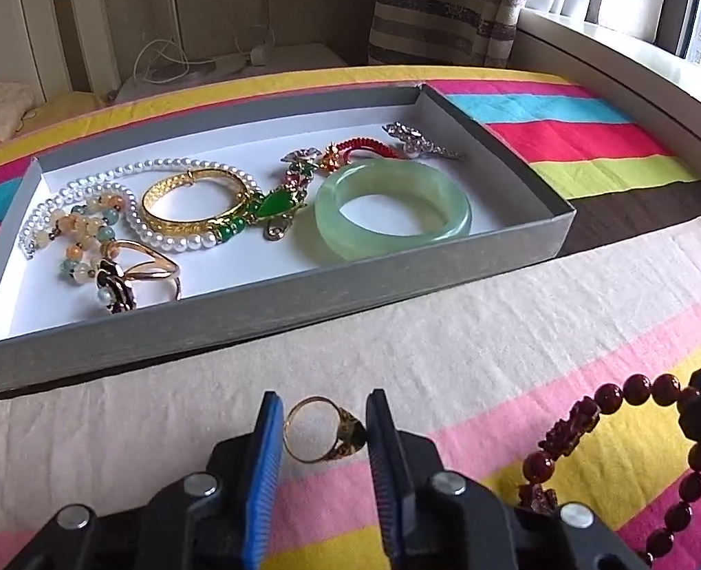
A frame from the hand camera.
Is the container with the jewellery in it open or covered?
Open
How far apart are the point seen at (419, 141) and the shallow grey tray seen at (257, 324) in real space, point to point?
16.2 cm.
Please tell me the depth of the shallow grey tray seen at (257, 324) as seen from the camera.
16.0 cm.
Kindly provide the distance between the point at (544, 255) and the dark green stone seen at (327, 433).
14.6 cm.
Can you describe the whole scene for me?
A two-jawed gripper is positioned around a ring on a brightly striped cloth. Behind it is a shallow container holding assorted jewellery, including bangles and strings of beads. A dark red beaded bracelet lies on the right, and there is a window at the upper right.
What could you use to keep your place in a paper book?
A bookmark
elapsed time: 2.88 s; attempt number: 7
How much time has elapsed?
2.88 s
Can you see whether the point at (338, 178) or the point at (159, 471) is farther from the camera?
The point at (338, 178).
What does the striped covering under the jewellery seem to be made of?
Fabric
